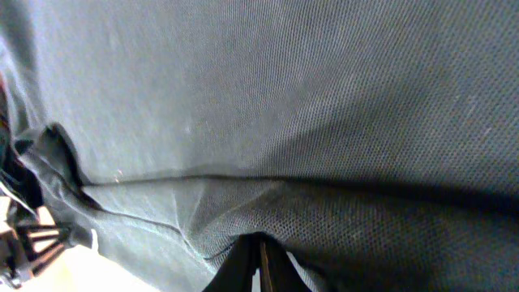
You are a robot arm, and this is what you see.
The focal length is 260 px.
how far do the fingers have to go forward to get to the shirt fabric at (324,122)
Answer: approx. 6 mm
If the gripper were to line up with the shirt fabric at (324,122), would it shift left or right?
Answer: right
